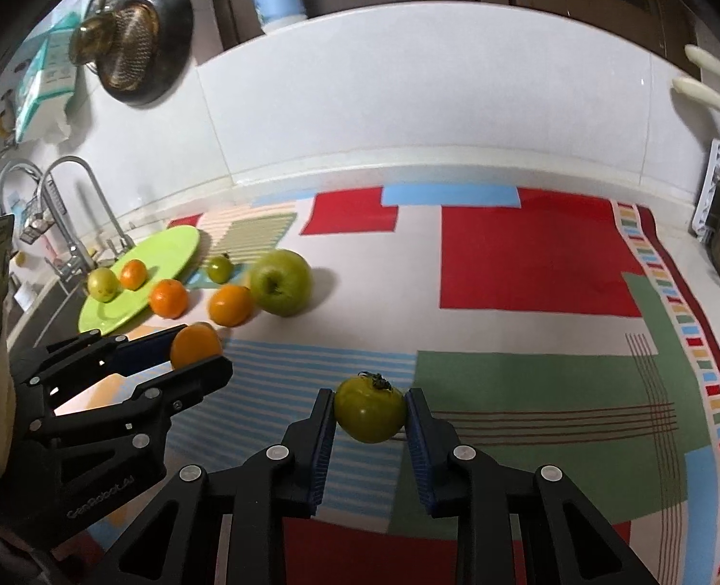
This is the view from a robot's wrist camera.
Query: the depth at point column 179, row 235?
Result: Depth: 36.9 cm.
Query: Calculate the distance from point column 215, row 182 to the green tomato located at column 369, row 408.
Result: I get 43.8 cm.
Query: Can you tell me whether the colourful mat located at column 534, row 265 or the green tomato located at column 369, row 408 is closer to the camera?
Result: That's the green tomato.
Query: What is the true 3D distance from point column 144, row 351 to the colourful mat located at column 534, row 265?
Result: Around 28.2 cm, point to point.
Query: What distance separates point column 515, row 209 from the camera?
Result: Maybe 27.3 cm.
